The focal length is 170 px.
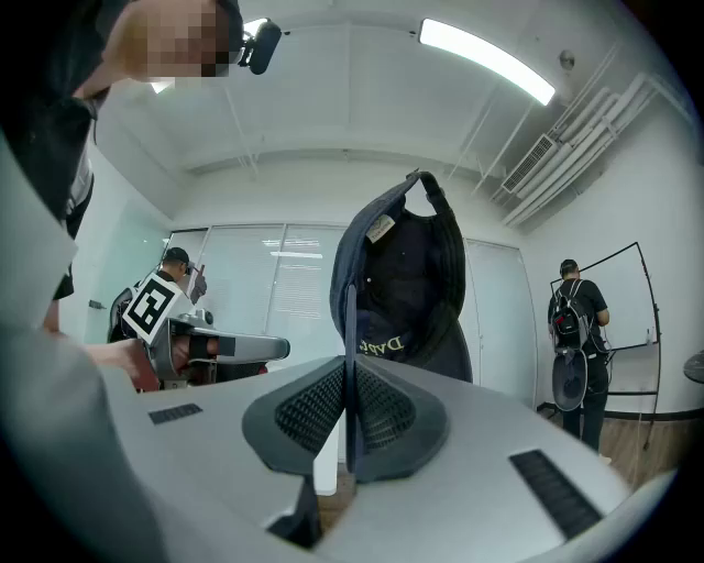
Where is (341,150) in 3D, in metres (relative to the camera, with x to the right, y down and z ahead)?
(-0.160, -1.752, 1.938)

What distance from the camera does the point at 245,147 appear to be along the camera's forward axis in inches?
64.10

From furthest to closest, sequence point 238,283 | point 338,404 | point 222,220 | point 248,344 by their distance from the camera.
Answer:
1. point 222,220
2. point 238,283
3. point 248,344
4. point 338,404

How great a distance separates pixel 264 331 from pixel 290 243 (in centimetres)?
92.2

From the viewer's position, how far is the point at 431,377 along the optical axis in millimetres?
71

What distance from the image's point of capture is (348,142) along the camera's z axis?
1.748 m

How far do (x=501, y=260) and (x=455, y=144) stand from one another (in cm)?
159.7

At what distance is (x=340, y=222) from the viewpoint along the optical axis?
1767mm

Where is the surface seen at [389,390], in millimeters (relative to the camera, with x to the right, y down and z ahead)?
(17, 52, 67)

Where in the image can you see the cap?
(408,286)

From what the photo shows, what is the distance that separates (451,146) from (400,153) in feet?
2.171

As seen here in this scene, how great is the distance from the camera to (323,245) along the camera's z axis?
1687 mm

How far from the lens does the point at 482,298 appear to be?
63.31 inches

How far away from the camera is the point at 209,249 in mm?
1654

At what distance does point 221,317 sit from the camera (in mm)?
1415

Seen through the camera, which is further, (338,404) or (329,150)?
(329,150)

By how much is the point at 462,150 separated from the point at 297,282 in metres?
2.565

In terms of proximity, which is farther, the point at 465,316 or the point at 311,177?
the point at 311,177
